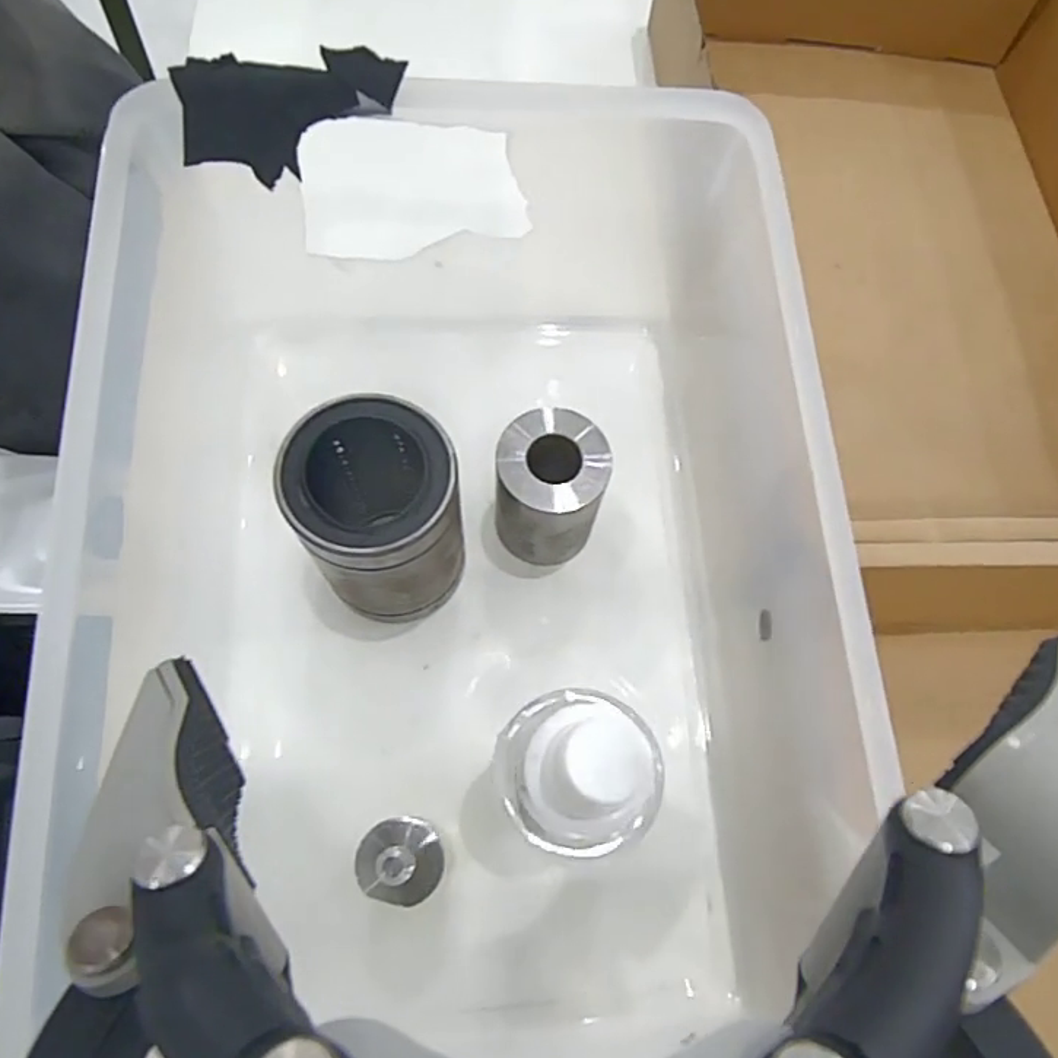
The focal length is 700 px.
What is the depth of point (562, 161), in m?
0.226
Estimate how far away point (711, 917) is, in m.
0.244
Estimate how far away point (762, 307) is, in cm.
21.0
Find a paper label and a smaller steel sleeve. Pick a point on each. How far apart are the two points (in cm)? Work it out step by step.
Paper label: at (413, 184), depth ≈ 23.0 cm
Smaller steel sleeve: at (552, 485), depth ≈ 22.4 cm
Difference in the image plane ≈ 11.3 cm
Depth difference = 23.0 - 22.4 = 0.6 cm
Distance = √(difference in the image plane² + depth difference²) = √(11.3² + 0.6²) = 11.3 cm
